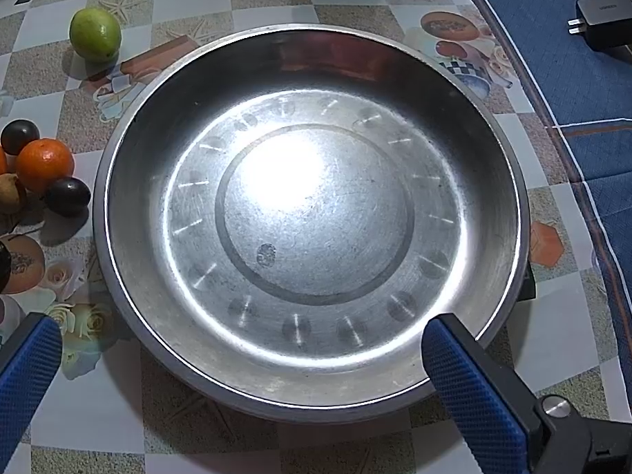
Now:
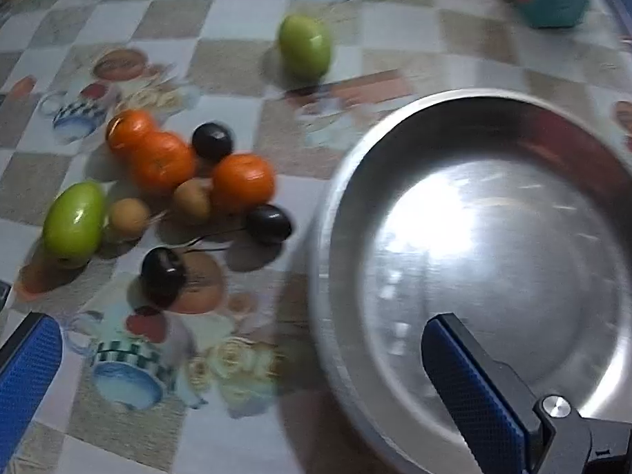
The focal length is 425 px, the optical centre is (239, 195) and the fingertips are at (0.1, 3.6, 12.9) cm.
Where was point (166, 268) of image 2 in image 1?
out of view
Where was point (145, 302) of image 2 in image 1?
out of view
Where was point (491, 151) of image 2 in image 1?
[279, 84]
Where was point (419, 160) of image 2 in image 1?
[203, 108]
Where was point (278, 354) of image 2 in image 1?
[95, 311]
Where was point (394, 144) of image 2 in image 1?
[170, 97]
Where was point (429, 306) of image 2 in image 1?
[232, 238]
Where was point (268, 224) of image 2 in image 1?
[66, 195]
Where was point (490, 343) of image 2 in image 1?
[306, 263]
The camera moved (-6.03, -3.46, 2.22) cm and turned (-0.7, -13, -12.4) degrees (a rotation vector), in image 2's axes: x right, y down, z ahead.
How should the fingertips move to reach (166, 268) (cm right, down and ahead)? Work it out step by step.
Same point in image 1: out of view, so can't triangulate
Depth ≈ 22.4 cm
Right of the camera ≈ -4.0 cm
Down from the camera ≈ 3.9 cm
Offset = (right, down, depth) − fingertips = (-4.0, 3.9, 22.4) − (0.1, 3.6, 12.9) = (-4.1, 0.3, 9.5) cm
Between the fingers? no
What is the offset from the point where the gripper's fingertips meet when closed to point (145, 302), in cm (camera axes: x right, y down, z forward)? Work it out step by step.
Same point in image 1: out of view, so can't triangulate
Depth ≈ 23.7 cm
Right of the camera ≈ -5.5 cm
Down from the camera ≈ 6.2 cm
Offset = (right, down, depth) − fingertips = (-5.5, 6.2, 23.7) − (0.1, 3.6, 12.9) = (-5.6, 2.6, 10.8) cm
Between the fingers? no
